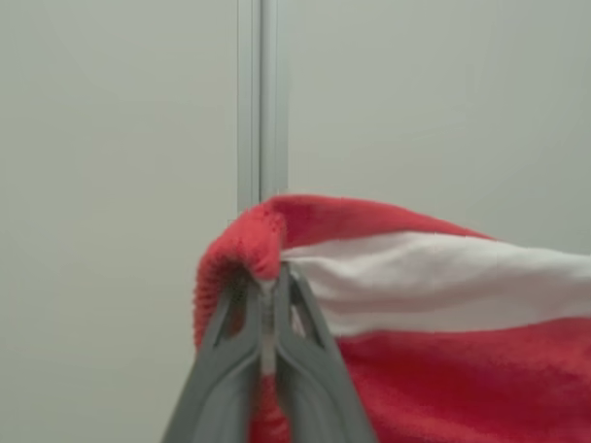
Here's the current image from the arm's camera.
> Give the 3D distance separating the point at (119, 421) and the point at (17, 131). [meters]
About 0.334 m.
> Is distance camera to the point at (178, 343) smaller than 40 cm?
Nope.
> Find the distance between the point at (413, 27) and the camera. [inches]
About 27.6 in.
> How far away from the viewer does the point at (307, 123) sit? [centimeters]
About 64.2 cm.
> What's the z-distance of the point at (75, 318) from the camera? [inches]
About 19.8 in.
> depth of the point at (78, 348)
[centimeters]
About 50.3 cm.
